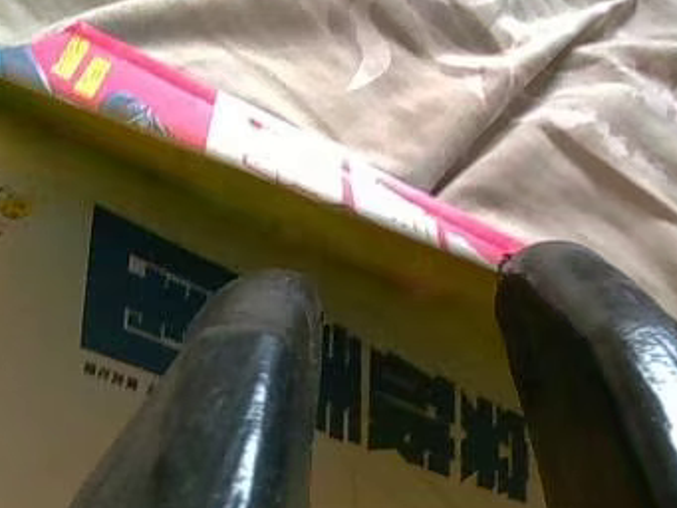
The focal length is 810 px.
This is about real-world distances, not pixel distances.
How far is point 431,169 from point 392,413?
9.7cm

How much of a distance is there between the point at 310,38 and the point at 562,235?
0.116m

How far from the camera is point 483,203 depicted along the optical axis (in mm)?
273

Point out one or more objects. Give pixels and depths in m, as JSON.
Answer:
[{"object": "white book", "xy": [16, 364], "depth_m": 0.195}]

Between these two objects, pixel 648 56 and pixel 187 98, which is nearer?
pixel 187 98

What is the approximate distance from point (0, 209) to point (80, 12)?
0.306 ft

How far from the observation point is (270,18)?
29.2cm

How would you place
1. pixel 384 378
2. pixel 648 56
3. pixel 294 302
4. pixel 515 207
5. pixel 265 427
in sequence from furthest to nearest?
1. pixel 648 56
2. pixel 515 207
3. pixel 384 378
4. pixel 294 302
5. pixel 265 427

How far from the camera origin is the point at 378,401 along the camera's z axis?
21.3cm

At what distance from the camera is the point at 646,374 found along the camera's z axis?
6.4 cm

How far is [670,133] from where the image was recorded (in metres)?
0.317

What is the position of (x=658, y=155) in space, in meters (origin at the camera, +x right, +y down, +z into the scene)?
(0.127, -0.039, 0.306)

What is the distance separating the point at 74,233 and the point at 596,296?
0.168 m

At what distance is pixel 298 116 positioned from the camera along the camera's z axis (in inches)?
10.73

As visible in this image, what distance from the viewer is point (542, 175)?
0.287 meters

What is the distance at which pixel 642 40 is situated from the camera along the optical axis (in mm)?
350

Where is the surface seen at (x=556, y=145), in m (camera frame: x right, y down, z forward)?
(0.082, -0.041, 0.296)

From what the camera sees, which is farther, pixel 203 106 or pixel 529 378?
pixel 203 106
